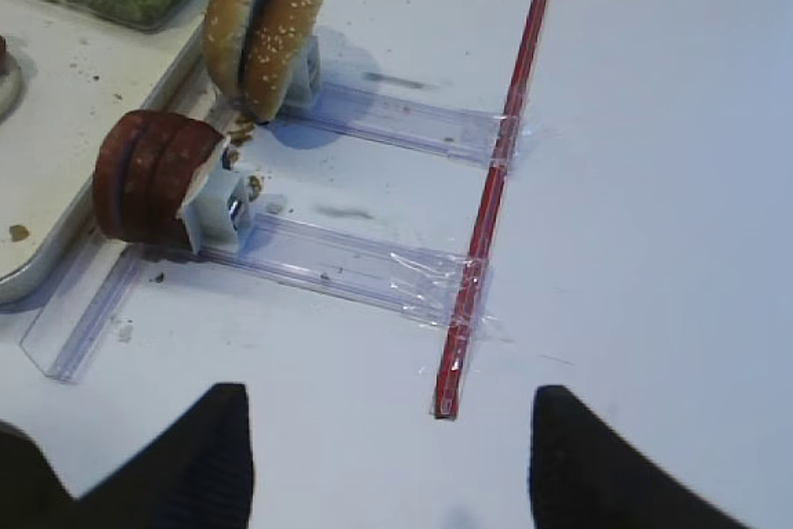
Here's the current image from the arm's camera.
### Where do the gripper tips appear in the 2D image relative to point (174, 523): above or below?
above

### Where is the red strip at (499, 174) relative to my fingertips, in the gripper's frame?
right 0.063 metres / down 0.027 metres / forward 0.272 metres

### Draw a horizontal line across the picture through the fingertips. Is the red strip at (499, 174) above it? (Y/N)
Y

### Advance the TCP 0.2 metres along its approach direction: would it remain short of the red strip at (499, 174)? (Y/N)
Y

